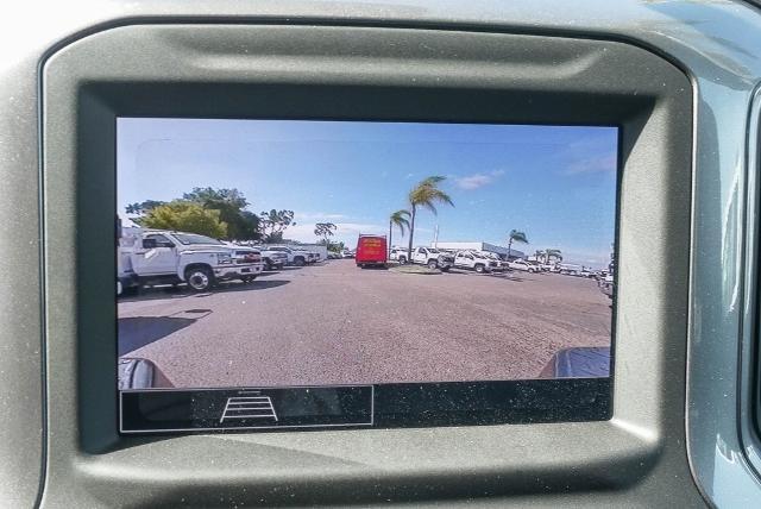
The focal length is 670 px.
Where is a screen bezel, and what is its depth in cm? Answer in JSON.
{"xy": [332, 87], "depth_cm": 20.6}
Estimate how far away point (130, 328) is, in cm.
21.1
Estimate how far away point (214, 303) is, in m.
0.215
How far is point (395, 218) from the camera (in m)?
0.215
